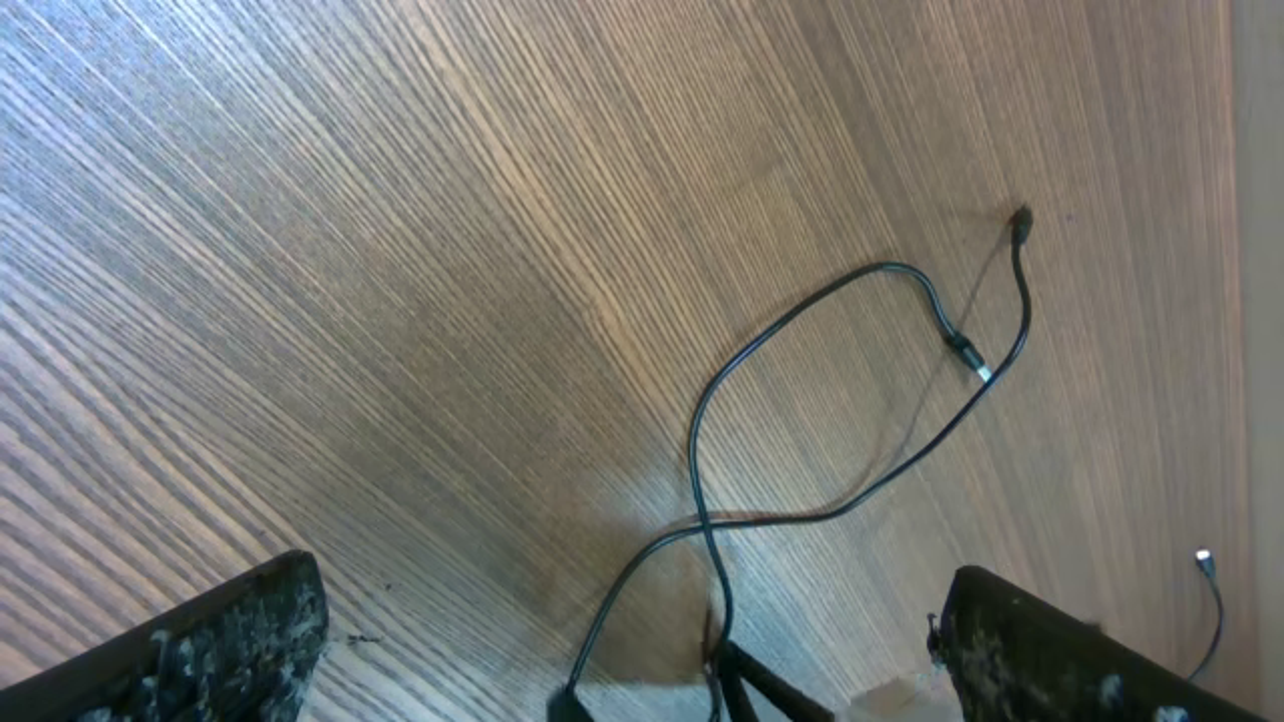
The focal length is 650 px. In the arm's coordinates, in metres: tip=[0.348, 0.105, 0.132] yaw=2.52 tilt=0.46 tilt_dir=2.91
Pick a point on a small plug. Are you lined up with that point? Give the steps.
Small plug: pixel (959, 341)
Going straight down, the gripper lands at: (461, 348)
Gap right in the picture ≈ 0.247 m
Gap up in the picture ≈ -0.022 m
Picture right, in the arm's axes = (cos(yaw), sin(yaw)) = (cos(2.52), sin(2.52)) = (-0.813, 0.582)
Picture up, in the arm's axes = (-sin(yaw), cos(yaw)) = (-0.582, -0.813)
Move = gap right × picture right + gap up × picture up = 0.247 × (-0.813, 0.582) + (-0.022) × (-0.582, -0.813) = (-0.188, 0.162) m
New position = tip + move = (0.348, 0.105) + (-0.188, 0.162) = (0.160, 0.267) m
Length of the move = √((-0.188)² + 0.162²) = 0.248 m
Lined up (within 0.02 m)? 0.248 ≥ 0.02, so no
